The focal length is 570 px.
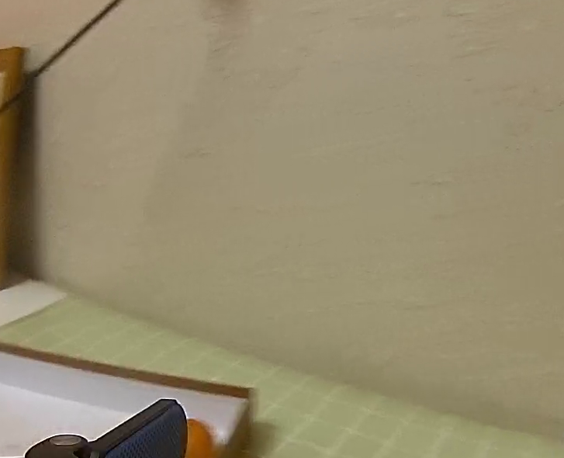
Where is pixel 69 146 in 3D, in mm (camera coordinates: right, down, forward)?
(-299, -116, 770)

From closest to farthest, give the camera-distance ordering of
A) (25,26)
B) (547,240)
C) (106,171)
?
1. (547,240)
2. (106,171)
3. (25,26)

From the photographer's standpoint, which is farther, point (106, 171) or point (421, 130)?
point (106, 171)

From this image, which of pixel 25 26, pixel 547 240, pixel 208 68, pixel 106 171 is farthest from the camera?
pixel 25 26

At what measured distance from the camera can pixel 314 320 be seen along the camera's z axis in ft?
1.96

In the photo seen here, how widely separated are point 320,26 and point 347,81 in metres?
0.06

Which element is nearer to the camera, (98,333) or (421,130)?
(421,130)

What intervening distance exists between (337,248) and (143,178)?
0.27 meters

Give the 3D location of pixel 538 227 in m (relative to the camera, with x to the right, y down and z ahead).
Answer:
(0.216, -0.003, 0.459)

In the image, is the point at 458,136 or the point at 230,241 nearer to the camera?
the point at 458,136

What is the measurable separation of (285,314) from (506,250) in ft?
0.81

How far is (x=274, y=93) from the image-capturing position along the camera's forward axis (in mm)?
579

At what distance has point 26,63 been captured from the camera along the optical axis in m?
0.81

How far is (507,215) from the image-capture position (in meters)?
0.47

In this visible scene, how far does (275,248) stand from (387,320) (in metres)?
0.14

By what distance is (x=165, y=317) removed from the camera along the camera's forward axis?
0.71 meters

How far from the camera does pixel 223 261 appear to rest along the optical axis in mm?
650

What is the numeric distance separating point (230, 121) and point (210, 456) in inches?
13.69

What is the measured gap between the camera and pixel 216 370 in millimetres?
580

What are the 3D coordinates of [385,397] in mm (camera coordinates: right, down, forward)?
(102, 170, 565)

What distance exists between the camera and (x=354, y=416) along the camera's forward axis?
1.642 feet

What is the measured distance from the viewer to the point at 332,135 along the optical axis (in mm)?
552

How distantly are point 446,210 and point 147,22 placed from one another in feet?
1.38
